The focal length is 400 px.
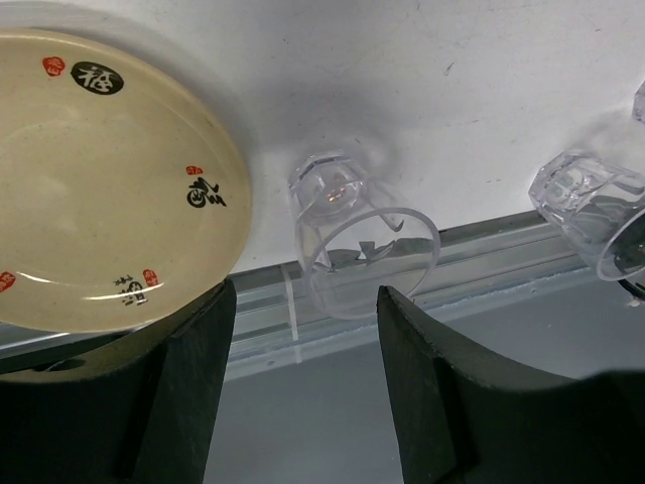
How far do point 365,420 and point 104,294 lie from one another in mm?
309

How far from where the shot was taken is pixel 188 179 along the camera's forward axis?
0.193m

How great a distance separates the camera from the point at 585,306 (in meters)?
0.410

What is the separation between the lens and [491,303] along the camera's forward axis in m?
0.350

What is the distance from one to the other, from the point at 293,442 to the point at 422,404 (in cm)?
36.3

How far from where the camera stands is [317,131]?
0.203m

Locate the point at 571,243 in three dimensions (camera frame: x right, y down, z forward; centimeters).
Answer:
(16.2, -0.1, 25.2)

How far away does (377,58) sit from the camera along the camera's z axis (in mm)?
189

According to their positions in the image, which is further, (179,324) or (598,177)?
(598,177)

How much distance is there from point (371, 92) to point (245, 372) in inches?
8.81

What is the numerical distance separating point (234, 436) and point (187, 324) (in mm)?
306

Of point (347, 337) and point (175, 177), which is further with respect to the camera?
point (347, 337)

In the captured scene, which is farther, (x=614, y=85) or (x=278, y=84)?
(x=614, y=85)

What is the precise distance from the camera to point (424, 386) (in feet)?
0.270

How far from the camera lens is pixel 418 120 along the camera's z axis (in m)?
0.216

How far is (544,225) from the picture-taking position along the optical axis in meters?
0.305

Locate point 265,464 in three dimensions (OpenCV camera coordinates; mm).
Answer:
(-59, 233, 416)

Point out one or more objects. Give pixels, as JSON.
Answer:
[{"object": "clear glass", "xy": [348, 252]}]
